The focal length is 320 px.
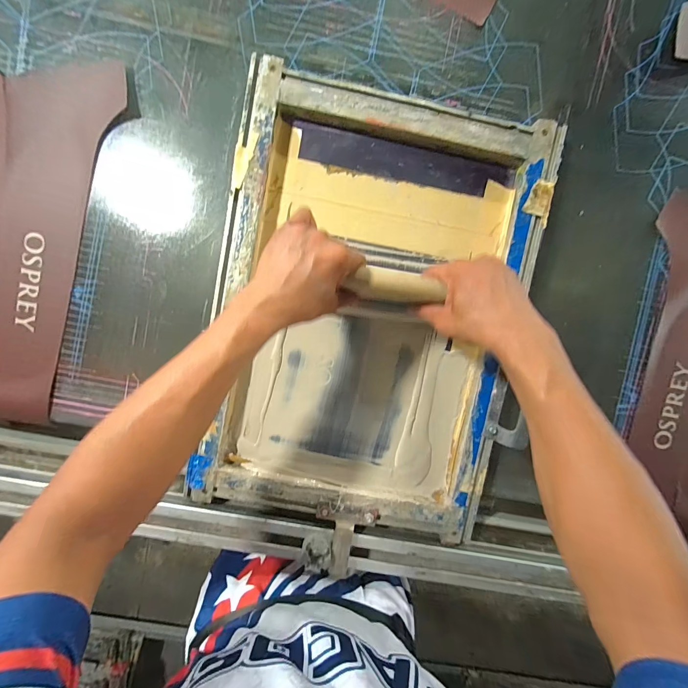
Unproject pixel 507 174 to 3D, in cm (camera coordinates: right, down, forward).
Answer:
(21.8, -22.6, 42.5)

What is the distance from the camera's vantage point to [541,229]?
410 millimetres

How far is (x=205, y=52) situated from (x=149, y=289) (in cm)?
31.6

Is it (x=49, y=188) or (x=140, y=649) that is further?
(x=140, y=649)

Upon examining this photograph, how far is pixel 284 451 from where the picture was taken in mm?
450

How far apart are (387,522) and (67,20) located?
0.786m

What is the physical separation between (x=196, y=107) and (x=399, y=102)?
26.3 centimetres

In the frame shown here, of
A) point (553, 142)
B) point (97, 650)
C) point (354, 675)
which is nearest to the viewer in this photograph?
point (354, 675)

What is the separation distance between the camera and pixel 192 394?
0.248m

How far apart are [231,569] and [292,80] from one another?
73.7cm

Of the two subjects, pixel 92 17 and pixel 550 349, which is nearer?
pixel 550 349

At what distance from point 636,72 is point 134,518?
0.763 meters

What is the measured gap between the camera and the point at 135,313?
0.434 meters

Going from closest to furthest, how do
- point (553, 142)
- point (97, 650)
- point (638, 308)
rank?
point (553, 142) < point (638, 308) < point (97, 650)

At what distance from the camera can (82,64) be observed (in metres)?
0.412

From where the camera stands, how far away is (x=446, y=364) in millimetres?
447

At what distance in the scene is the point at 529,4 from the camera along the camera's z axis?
41.7cm

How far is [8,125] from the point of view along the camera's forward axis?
0.409m

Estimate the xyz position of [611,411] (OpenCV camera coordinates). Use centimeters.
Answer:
(38.7, 9.7, 46.1)

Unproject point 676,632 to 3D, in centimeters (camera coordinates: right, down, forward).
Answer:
(20.4, 17.7, 19.5)

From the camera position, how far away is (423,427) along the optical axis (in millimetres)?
454

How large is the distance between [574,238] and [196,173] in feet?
1.716
